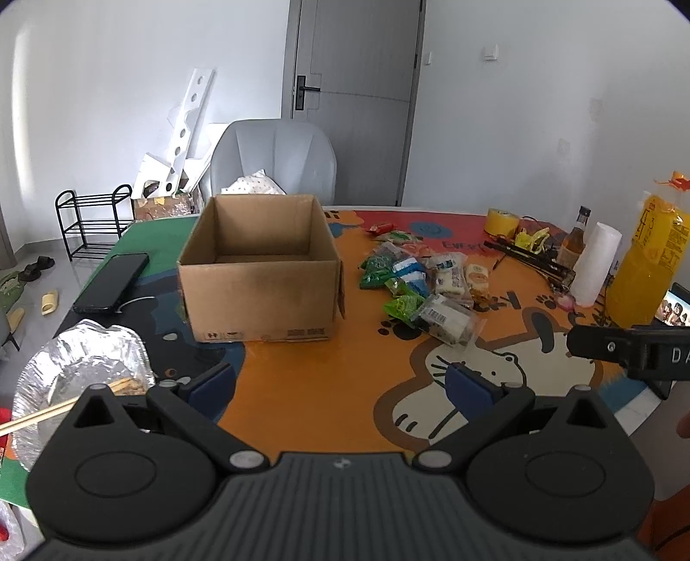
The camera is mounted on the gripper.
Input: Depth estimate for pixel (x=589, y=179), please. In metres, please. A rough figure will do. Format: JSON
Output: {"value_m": 0.7}
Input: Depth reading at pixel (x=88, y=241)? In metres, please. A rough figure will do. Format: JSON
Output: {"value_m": 1.9}
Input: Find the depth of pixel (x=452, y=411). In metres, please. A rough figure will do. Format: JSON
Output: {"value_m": 0.3}
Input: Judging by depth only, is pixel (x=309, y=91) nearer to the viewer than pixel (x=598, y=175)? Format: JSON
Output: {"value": false}
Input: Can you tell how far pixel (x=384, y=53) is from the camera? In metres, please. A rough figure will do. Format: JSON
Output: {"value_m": 1.7}
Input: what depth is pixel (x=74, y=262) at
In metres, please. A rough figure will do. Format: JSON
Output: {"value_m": 1.8}
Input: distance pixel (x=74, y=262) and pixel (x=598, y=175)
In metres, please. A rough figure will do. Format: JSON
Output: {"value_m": 3.0}
